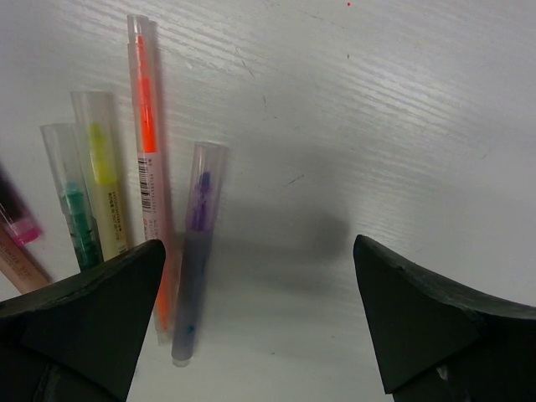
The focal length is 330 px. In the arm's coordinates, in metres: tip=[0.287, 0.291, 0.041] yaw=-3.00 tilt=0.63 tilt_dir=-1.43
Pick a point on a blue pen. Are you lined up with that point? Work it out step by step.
Blue pen: at (209, 155)
Spot straight below the gripper: (258, 238)
Error right in the picture ≈ -0.021 m
Error up in the picture ≈ 0.040 m
Picture right, in the arm's axes = (cos(yaw), sin(yaw)) = (cos(-3.00), sin(-3.00)) = (-0.990, -0.141)
Picture up, in the arm's axes = (-sin(yaw), cos(yaw)) = (0.141, -0.990)
Move = error right × picture right + error up × picture up = -0.021 × (-0.990, -0.141) + 0.040 × (0.141, -0.990) = (0.026, -0.037) m
Goal = tip + move = (0.287, 0.291) + (0.026, -0.037) = (0.313, 0.254) m
Distance to move = √(0.026² + (-0.037)²) = 0.045 m
Lined up (within 0.02 m)? 0.045 ≥ 0.02, so no
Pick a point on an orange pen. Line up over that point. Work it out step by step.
Orange pen: at (140, 27)
Spot straight below the gripper: (258, 238)
Error right in the picture ≈ -0.044 m
Error up in the picture ≈ 0.091 m
Picture right, in the arm's axes = (cos(yaw), sin(yaw)) = (cos(-3.00), sin(-3.00)) = (-0.990, -0.141)
Picture up, in the arm's axes = (-sin(yaw), cos(yaw)) = (0.141, -0.990)
Move = error right × picture right + error up × picture up = -0.044 × (-0.990, -0.141) + 0.091 × (0.141, -0.990) = (0.056, -0.084) m
Goal = tip + move = (0.287, 0.291) + (0.056, -0.084) = (0.343, 0.207) m
Distance to move = √(0.056² + (-0.084)²) = 0.101 m
Lined up to begin with (within 0.02 m)? 0.101 ≥ 0.02, so no
